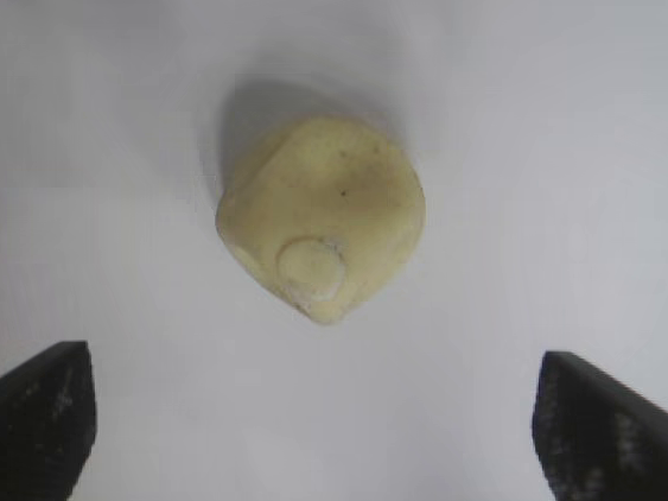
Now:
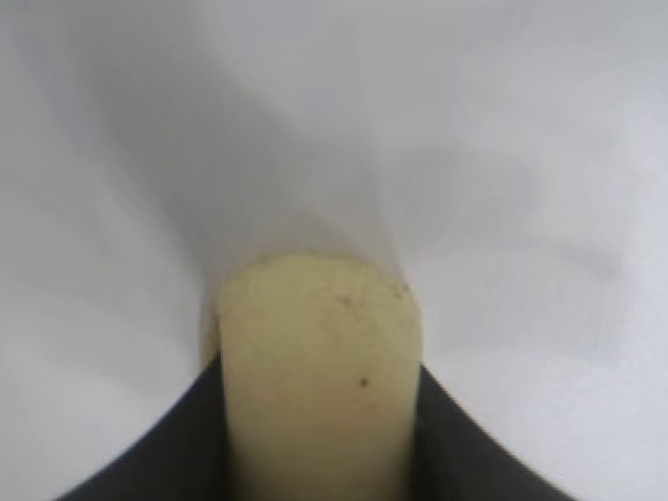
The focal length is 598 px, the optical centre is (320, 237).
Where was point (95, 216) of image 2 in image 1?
[184, 87]
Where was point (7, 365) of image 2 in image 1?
[109, 195]
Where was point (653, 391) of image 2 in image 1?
[545, 227]
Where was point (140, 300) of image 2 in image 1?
[208, 150]
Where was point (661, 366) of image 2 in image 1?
[551, 209]
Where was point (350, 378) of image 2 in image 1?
[352, 171]
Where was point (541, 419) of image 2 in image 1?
[472, 246]
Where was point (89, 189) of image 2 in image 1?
[182, 67]
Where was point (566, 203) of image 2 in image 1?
[492, 90]
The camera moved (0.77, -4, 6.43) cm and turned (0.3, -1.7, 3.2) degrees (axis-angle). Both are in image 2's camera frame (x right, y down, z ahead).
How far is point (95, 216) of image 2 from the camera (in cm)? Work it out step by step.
Same point in image 1: (184, 87)
Lens distortion: small
Without the rotation = (184, 87) rotated by (-0.3, 1.7, -3.2) degrees = (195, 99)
Disparity in y = 99 - 216 = -117 px
Pixels from centre = 99 - 237 = -138 px
Depth = (focal length · move down - pixels from centre · move ahead) / disparity = (598 · (-4) - (-138) · 6.43) / (-117) = (-2392 - (-887.34)) / (-117) = -1504.66 / (-117) = 12.9 cm
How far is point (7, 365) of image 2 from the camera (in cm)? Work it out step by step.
Same point in image 1: (109, 195)
Lens distortion: small
Without the rotation = (109, 195) rotated by (-0.3, 1.7, -3.2) degrees = (127, 210)
Disparity in y = 210 - 365 = -155 px
Pixels from centre = 210 - 237 = -27 px
Depth = (focal length · move down - pixels from centre · move ahead) / disparity = (598 · (-4) - (-27) · 6.43) / (-155) = (-2392 - (-173.61)) / (-155) = -2218.39 / (-155) = 14.3 cm
